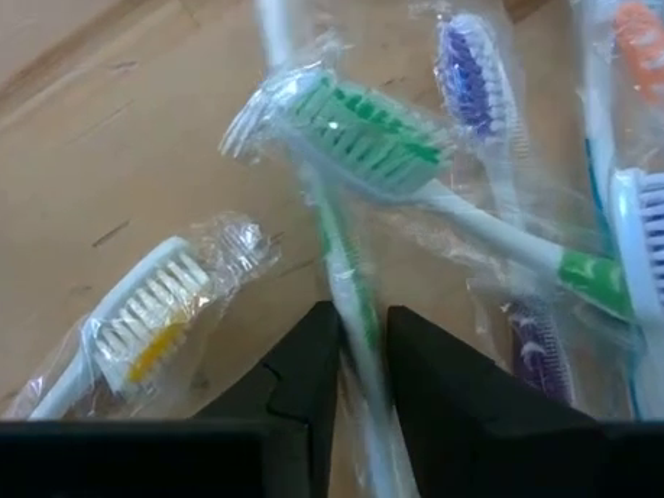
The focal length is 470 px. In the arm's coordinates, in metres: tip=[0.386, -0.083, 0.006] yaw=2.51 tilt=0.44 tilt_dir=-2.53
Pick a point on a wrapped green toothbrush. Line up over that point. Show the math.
Wrapped green toothbrush: pixel (359, 136)
Spot straight below the gripper: (362, 323)
Gap right in the image ≈ -0.006 m
Gap up in the image ≈ 0.037 m
Image right, in the arm's axes = (cos(yaw), sin(yaw)) = (cos(2.51), sin(2.51)) = (-0.807, 0.590)
Image up, in the arm's axes = (-sin(yaw), cos(yaw)) = (-0.590, -0.807)
Move = gap right · image right + gap up · image up = -0.006 · (-0.807, 0.590) + 0.037 · (-0.590, -0.807) = (-0.017, -0.033) m
Goal = tip + move = (0.386, -0.083) + (-0.017, -0.033) = (0.369, -0.116) m
Distance to move = √((-0.017)² + (-0.033)²) = 0.037 m
Lined up before the move (within 0.02 m)? 0.037 ≥ 0.02, so no
